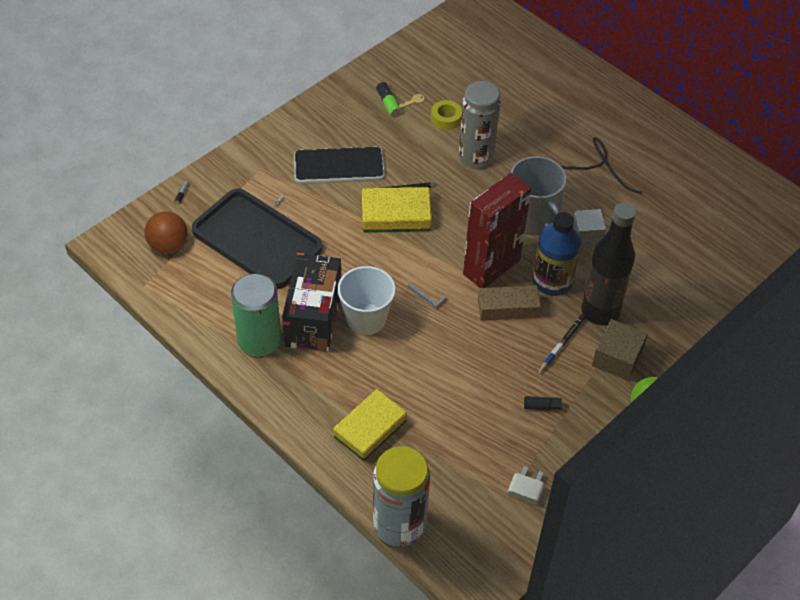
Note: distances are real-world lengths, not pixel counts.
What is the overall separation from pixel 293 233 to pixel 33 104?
1.656m

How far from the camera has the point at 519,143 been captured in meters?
2.184

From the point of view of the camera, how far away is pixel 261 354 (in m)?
1.898

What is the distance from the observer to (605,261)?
6.051 ft

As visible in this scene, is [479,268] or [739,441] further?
[479,268]

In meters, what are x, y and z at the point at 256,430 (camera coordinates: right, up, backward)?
(-0.207, -0.188, -1.846)

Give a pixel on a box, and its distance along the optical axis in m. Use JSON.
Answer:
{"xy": [312, 302], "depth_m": 1.870}

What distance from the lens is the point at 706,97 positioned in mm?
2178

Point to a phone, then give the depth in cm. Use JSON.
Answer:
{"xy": [338, 165], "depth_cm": 213.2}

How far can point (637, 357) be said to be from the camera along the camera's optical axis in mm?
1881

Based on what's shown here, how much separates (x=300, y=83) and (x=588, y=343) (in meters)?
1.789

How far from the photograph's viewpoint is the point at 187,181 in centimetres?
210.1

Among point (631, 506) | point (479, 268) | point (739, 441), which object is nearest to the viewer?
point (631, 506)

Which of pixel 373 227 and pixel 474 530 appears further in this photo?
pixel 373 227

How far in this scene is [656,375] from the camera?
190.2 centimetres

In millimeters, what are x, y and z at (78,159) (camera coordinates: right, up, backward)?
(-830, 363, -3314)

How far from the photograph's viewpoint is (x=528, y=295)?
195.0cm

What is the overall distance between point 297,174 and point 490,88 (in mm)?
347

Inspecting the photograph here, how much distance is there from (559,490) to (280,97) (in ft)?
7.881
